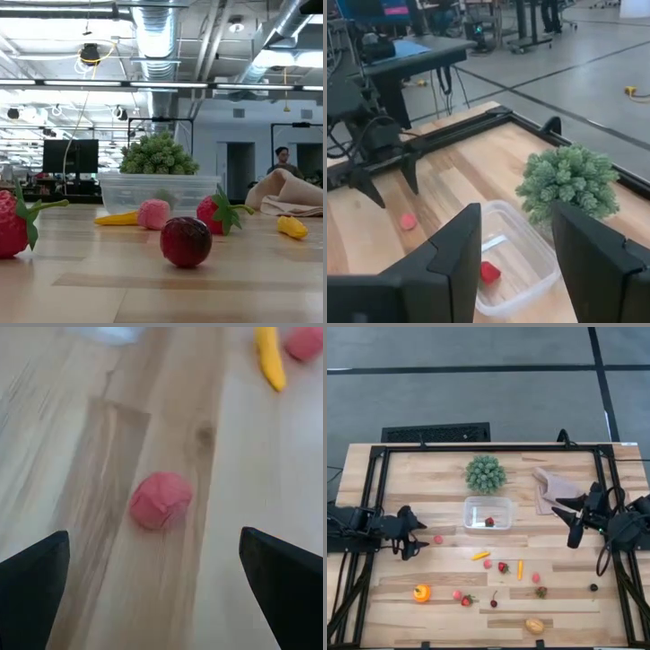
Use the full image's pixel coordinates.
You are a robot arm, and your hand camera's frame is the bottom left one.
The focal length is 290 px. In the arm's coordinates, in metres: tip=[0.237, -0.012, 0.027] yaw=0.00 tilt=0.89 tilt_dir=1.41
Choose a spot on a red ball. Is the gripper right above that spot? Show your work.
Red ball: at (161, 500)
Going straight down, the gripper lands at: (134, 567)
Gap right in the image ≈ 0.008 m
Gap up in the image ≈ 0.026 m
Image right, in the arm's axes = (cos(yaw), sin(yaw)) = (cos(0.00), sin(0.00)) = (1.000, 0.000)
Image up, in the arm's axes = (-sin(yaw), cos(yaw)) = (0.000, 1.000)
Move = gap right · image right + gap up · image up = 0.008 · (1.000, 0.000) + 0.026 · (0.000, 1.000) = (0.008, 0.026) m
New position = tip + move = (0.237, -0.012) + (0.008, 0.026) = (0.245, 0.014) m
Distance to move = √(0.008² + 0.026²) = 0.027 m
Lined up (within 0.02 m)? 0.027 ≥ 0.02, so no
